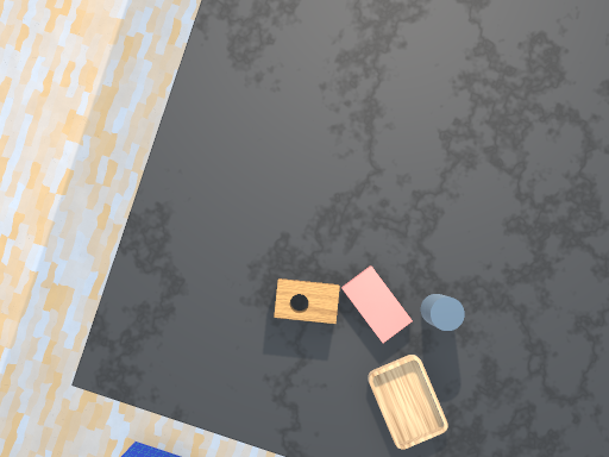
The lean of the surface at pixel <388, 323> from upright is 90°.
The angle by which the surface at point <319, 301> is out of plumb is 90°.
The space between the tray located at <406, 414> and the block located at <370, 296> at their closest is 32 millimeters.
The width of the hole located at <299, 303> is 25 millimeters.
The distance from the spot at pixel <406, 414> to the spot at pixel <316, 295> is 207 millimeters.
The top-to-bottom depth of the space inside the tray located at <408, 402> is 16 millimeters.
